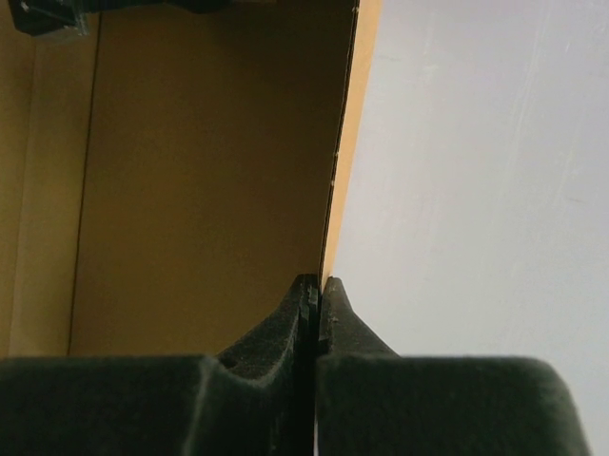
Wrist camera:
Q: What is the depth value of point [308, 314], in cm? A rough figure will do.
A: Point [308, 314] sits about 11 centimetres away.
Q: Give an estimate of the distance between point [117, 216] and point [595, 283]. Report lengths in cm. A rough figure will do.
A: That's roughly 56 centimetres.
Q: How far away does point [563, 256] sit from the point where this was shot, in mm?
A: The depth is 507 millimetres.
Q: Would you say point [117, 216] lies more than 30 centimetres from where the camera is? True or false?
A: false
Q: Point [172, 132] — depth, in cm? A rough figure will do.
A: I'd estimate 17 centimetres.
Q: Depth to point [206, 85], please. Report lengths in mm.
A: Around 162 millimetres.
